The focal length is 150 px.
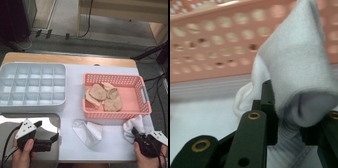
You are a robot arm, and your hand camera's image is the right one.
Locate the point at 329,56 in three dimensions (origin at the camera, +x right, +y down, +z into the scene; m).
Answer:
(0.076, -0.028, 0.146)

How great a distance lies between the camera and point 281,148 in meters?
0.091

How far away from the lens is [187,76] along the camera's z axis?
0.666ft

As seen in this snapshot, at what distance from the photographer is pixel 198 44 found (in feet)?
0.507

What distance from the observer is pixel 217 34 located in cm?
14.2

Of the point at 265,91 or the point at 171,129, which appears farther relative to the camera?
the point at 171,129

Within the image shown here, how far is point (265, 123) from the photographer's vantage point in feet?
0.220

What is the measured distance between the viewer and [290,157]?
8.8 centimetres

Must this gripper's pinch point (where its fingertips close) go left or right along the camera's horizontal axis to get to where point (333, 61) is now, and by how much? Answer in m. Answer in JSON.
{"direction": "right", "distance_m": 0.060}

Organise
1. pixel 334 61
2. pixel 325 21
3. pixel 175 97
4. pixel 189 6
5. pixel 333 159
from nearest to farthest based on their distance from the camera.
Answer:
1. pixel 333 159
2. pixel 325 21
3. pixel 334 61
4. pixel 175 97
5. pixel 189 6

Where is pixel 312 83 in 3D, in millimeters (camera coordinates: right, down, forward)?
(24, 0, 60)

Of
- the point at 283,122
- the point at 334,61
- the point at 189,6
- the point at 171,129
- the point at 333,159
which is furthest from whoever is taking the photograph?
the point at 189,6

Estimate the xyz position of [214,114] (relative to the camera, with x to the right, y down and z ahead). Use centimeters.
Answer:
(-4.0, 3.2, 16.4)

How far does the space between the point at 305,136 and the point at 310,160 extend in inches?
1.10

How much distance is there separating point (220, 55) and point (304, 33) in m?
0.110

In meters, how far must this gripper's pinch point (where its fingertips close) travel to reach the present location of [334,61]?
0.079

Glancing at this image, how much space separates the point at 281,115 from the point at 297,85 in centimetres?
2.1

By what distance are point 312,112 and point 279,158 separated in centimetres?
4.1

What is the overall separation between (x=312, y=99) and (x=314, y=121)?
0.013 meters

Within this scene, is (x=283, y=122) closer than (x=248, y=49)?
Yes

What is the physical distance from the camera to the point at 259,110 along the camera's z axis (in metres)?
0.076

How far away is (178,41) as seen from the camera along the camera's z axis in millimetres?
155

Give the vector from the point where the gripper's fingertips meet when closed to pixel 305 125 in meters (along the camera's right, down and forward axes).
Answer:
(0.002, 0.012, -0.038)

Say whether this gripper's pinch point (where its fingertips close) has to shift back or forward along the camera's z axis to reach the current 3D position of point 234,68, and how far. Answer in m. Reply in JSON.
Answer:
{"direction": "forward", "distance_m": 0.070}

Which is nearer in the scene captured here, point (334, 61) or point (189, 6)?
point (334, 61)

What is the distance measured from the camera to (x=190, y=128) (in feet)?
0.534
